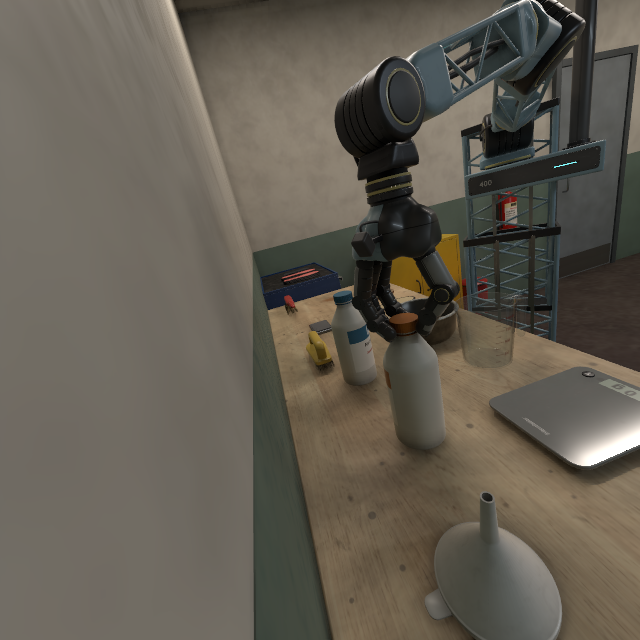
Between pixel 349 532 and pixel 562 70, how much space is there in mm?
4047

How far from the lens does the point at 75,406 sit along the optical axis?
0.203ft

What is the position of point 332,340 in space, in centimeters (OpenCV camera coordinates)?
(4.3, 7.1, 98.9)

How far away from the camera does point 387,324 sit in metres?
0.433

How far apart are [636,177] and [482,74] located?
437.5cm

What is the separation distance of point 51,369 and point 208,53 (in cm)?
287.6

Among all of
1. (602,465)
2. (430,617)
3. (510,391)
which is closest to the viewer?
(430,617)

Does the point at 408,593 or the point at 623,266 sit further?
the point at 623,266

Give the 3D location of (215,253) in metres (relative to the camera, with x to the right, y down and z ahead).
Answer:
(-0.120, -0.077, 0.331)

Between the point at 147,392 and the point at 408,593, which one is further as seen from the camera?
the point at 408,593

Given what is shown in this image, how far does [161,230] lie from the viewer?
0.158m

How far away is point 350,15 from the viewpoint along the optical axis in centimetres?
218.5

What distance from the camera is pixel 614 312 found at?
2.394 metres

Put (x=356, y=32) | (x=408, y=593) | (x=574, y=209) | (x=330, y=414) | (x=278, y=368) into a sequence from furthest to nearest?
(x=574, y=209) > (x=356, y=32) > (x=278, y=368) > (x=330, y=414) > (x=408, y=593)

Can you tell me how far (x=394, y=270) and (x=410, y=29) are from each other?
192.1cm

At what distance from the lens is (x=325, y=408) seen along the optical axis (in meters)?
0.650

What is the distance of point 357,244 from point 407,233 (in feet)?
0.249

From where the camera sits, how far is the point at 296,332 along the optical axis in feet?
3.749

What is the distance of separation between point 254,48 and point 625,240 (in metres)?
4.410

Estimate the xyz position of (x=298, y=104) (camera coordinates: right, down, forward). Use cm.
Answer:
(-17.0, -170.5, 227.3)

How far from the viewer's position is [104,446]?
67 mm

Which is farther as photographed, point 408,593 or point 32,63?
point 408,593

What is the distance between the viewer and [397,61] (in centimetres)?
30.4
